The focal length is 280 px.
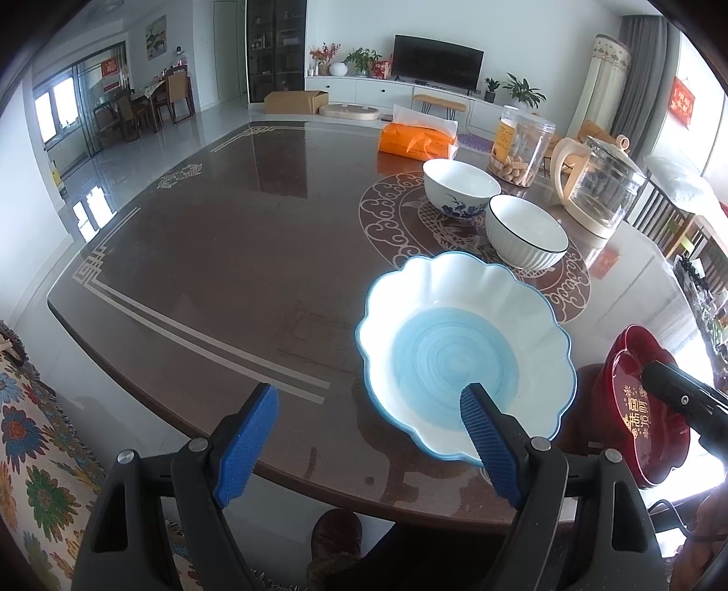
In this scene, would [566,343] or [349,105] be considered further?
[349,105]

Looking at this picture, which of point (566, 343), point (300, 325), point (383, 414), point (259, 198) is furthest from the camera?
point (259, 198)

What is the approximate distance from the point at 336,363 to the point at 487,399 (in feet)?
0.486

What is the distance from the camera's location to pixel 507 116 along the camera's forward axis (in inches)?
15.35

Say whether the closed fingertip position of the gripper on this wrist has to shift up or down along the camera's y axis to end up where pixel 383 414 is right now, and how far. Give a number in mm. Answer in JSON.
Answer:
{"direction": "down", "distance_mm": 23}

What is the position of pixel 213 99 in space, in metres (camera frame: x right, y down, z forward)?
(-2.371, -3.266, 2.859)

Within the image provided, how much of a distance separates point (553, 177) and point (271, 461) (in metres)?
0.628

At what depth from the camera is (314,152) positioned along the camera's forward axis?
47.4 cm

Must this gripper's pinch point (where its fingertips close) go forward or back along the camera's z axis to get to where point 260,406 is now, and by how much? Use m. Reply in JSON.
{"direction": "back", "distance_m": 0.035}

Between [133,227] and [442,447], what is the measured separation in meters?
0.514

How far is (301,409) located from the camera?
20.1 cm

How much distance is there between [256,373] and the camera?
214 millimetres

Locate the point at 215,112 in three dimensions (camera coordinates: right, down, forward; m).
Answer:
(-2.119, -2.771, 2.710)

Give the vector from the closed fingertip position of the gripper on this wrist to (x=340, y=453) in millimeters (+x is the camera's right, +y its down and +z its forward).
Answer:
(-20, 67, 53)

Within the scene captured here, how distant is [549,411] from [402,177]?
404 millimetres

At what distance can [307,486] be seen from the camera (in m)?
0.169

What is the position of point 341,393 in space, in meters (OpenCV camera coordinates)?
(-0.021, 0.063, 0.211)

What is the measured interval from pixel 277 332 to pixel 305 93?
2940 millimetres

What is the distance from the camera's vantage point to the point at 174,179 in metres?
0.418

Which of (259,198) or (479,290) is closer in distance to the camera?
(479,290)

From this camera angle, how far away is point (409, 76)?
2035 millimetres

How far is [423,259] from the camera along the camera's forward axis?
23.0 cm

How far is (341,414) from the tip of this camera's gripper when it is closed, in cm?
8.5

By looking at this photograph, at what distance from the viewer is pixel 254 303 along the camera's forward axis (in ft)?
0.838

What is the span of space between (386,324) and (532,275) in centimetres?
22.2

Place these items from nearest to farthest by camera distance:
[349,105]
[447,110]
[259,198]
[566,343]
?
[566,343] → [259,198] → [447,110] → [349,105]
